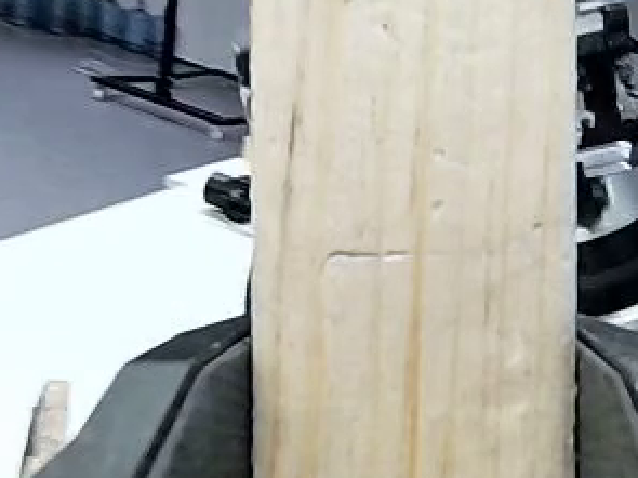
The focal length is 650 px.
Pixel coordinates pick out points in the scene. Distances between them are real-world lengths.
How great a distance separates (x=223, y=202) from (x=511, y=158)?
86.5 centimetres

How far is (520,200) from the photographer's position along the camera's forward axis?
0.081m

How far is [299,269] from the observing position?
0.083 m

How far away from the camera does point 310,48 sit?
8.6 cm

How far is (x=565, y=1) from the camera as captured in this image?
88 millimetres

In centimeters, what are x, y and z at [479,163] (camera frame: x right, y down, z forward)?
(2.0, -1.0, 8.2)

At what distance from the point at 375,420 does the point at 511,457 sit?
1.8cm

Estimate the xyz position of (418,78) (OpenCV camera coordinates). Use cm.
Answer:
(1.3, -2.0, 8.4)

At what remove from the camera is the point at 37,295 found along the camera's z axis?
2.100 feet

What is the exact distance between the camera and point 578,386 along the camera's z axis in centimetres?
7.9

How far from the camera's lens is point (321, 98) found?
85 millimetres

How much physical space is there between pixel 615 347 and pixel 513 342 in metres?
0.013

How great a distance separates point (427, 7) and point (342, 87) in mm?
15

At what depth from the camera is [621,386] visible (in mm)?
65

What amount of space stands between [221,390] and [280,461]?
12 millimetres

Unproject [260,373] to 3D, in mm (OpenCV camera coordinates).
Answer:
(-7, 17, 83)

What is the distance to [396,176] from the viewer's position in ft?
0.270
